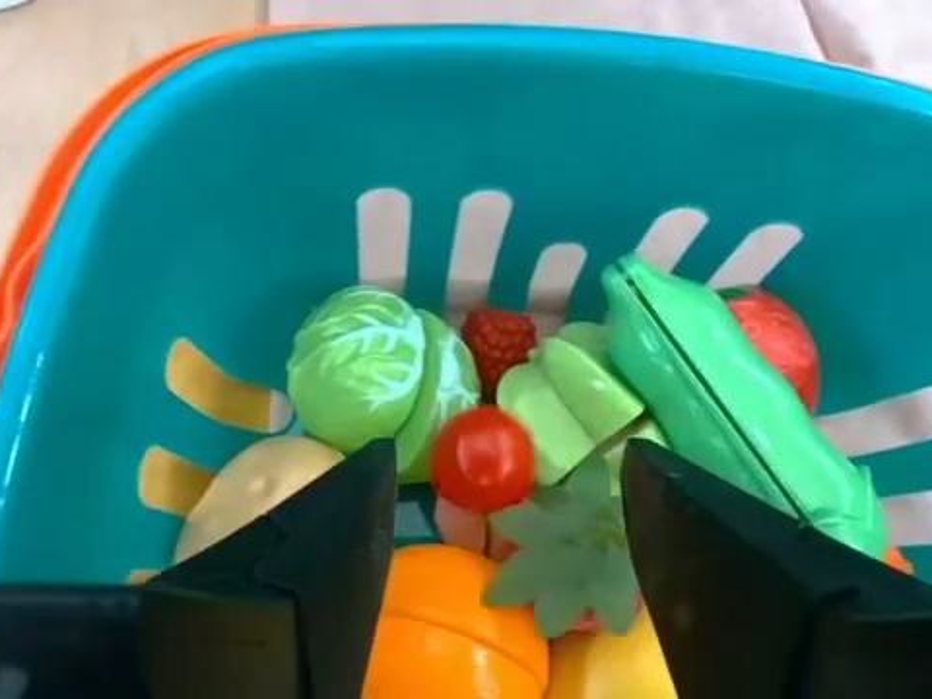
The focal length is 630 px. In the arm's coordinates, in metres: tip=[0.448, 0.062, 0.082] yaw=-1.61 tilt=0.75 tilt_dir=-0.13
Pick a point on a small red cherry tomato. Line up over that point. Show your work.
Small red cherry tomato: at (482, 461)
Going straight down, the gripper lands at: (476, 505)
Error right in the picture ≈ 0.001 m
Error up in the picture ≈ 0.009 m
Picture right, in the arm's axes = (cos(yaw), sin(yaw)) = (cos(-1.61), sin(-1.61)) = (-0.039, -0.999)
Picture up, in the arm's axes = (-sin(yaw), cos(yaw)) = (0.999, -0.039)
Move = error right · picture right + error up · picture up = 0.001 · (-0.039, -0.999) + 0.009 · (0.999, -0.039) = (0.009, -0.001) m
Goal = tip + move = (0.448, 0.062) + (0.009, -0.001) = (0.457, 0.061) m
Length of the move = √(0.009² + (-0.001)²) = 0.009 m
Lined up already (within 0.02 m)? 0.009 < 0.02, so yes
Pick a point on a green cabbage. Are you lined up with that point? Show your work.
Green cabbage: at (360, 366)
Going straight down, the gripper lands at: (476, 505)
Error right in the picture ≈ -0.029 m
Error up in the picture ≈ 0.035 m
Picture right, in the arm's axes = (cos(yaw), sin(yaw)) = (cos(-1.61), sin(-1.61)) = (-0.039, -0.999)
Picture up, in the arm's axes = (-sin(yaw), cos(yaw)) = (0.999, -0.039)
Move = error right · picture right + error up · picture up = -0.029 · (-0.039, -0.999) + 0.035 · (0.999, -0.039) = (0.036, 0.028) m
Goal = tip + move = (0.448, 0.062) + (0.036, 0.028) = (0.484, 0.090) m
Length of the move = √(0.036² + 0.028²) = 0.046 m
Lined up (within 0.02 m)? 0.046 ≥ 0.02, so no
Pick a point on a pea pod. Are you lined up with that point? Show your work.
Pea pod: at (732, 412)
Going straight down, the gripper lands at: (476, 505)
Error right in the picture ≈ 0.060 m
Error up in the picture ≈ 0.020 m
Picture right, in the arm's axes = (cos(yaw), sin(yaw)) = (cos(-1.61), sin(-1.61)) = (-0.039, -0.999)
Picture up, in the arm's axes = (-sin(yaw), cos(yaw)) = (0.999, -0.039)
Move = error right · picture right + error up · picture up = 0.060 · (-0.039, -0.999) + 0.020 · (0.999, -0.039) = (0.018, -0.061) m
Goal = tip + move = (0.448, 0.062) + (0.018, -0.061) = (0.466, 0.001) m
Length of the move = √(0.018² + (-0.061)²) = 0.064 m
Lined up (within 0.02 m)? 0.064 ≥ 0.02, so no
